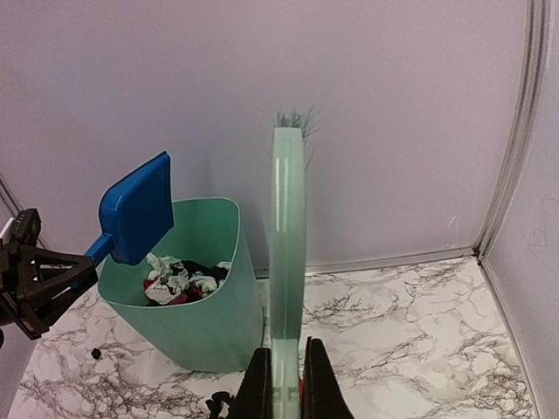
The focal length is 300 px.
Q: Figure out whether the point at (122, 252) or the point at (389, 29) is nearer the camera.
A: Between the point at (389, 29) and the point at (122, 252), the lens is nearest to the point at (122, 252).
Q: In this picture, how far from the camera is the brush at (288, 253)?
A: Along the camera's viewing axis, the brush at (288, 253) is 78 mm out.
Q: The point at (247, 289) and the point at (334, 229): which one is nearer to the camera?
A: The nearer to the camera, of the point at (247, 289) and the point at (334, 229), is the point at (247, 289).
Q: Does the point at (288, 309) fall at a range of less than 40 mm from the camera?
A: Nope
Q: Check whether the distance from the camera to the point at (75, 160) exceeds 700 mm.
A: Nope
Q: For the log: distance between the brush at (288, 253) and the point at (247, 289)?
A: distance from the brush at (288, 253) to the point at (247, 289) is roughly 370 mm
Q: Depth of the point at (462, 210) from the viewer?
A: Seen from the camera, the point at (462, 210) lies at a depth of 566 mm.
